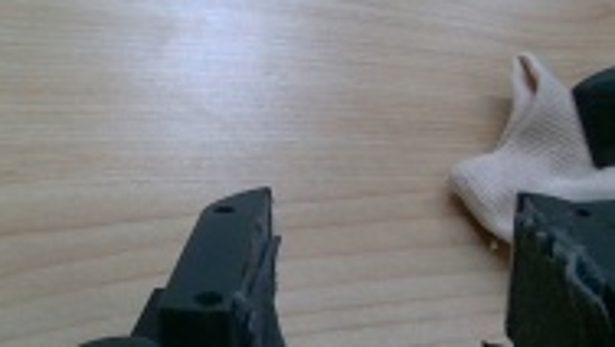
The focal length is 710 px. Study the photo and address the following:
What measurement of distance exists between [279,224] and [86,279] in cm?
4.5

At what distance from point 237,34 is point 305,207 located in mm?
67

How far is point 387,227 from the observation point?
17.1 centimetres

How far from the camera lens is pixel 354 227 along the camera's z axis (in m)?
0.17

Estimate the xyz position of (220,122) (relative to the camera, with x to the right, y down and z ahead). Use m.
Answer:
(-0.022, -0.012, 0.182)

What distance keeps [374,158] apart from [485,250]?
0.123ft

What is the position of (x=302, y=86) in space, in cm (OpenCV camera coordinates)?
(-0.1, -2.4, 20.2)

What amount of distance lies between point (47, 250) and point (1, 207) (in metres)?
0.01

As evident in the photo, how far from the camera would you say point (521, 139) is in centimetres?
20.1

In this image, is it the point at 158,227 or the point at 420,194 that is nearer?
the point at 158,227

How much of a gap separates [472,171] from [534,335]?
97 millimetres

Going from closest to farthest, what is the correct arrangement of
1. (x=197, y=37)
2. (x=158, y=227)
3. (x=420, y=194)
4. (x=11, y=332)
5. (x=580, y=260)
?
(x=580, y=260) < (x=11, y=332) < (x=158, y=227) < (x=420, y=194) < (x=197, y=37)

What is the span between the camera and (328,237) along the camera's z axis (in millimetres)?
163

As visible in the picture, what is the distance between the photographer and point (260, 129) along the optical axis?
18.5cm

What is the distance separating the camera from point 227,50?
20.4cm

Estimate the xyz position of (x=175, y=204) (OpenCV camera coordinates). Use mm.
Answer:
(-29, 7, 160)

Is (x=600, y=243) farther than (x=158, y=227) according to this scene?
No

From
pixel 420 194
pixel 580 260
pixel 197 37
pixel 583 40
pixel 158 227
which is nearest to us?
pixel 580 260

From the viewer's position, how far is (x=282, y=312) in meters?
0.14

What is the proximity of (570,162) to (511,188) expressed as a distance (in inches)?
0.92

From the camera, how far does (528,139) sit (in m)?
0.20

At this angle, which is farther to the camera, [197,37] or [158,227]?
[197,37]

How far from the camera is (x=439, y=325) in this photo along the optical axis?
0.503 feet
